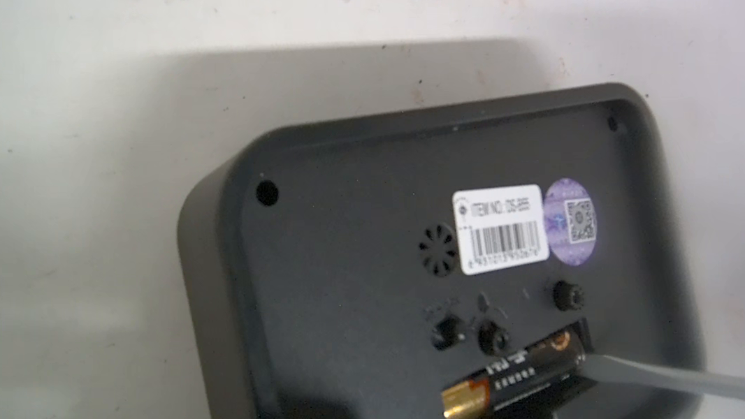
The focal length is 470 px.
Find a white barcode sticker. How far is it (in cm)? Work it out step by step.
Location: (499, 215)
Endpoints: (495, 188), (506, 267)
Span in the image = √((506 - 495)² + (267 - 188)²) = 80 px
Physical span ≈ 1.9 cm
Depth = focal length × physical span / span in the image = 470 × 1.9 / 80 = 11.2 cm
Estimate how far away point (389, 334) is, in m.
0.103
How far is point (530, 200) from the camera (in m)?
0.127
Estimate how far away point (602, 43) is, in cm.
21.0
